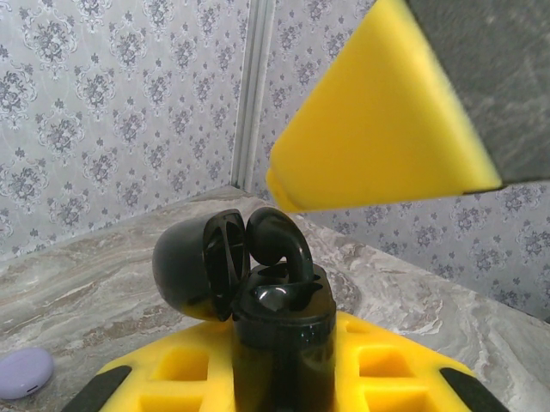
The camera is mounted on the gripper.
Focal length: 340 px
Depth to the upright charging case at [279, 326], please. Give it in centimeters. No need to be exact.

6 cm

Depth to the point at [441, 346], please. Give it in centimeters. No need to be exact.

46 cm

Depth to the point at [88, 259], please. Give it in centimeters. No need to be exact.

51 cm

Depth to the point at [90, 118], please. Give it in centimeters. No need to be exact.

53 cm

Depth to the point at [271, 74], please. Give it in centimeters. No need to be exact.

79 cm

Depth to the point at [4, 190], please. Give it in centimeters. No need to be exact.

47 cm

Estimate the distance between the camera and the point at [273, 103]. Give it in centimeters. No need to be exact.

81 cm

